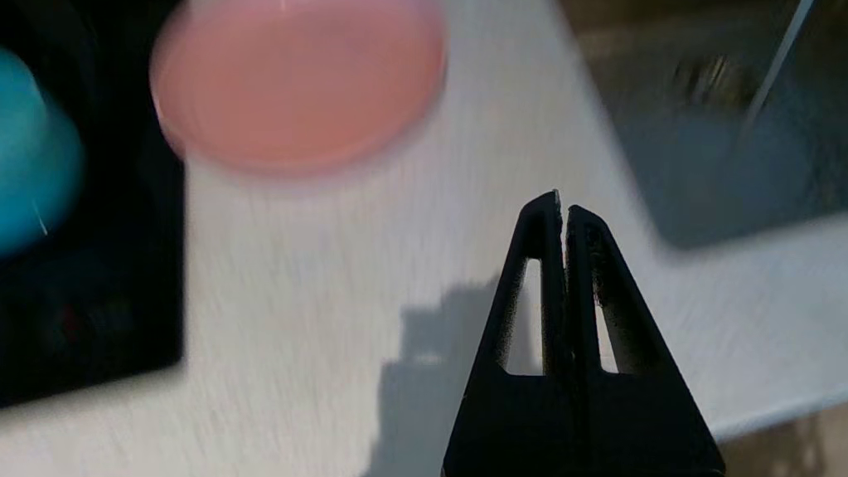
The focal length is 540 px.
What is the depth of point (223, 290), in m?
0.312
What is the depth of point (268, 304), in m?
0.308
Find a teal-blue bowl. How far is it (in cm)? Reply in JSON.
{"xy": [19, 153], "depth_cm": 29.4}
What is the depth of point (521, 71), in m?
0.398
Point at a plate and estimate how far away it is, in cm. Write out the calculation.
Pixel: (298, 65)
Edges: (162, 124), (441, 13)
Apparent size = sqrt((441 - 162)^2 + (124 - 13)^2) = 300 px
True size ≈ 20.8 cm
Depth = focal length * true size / apparent size = 540 * 20.8 / 300 = 37.4 cm
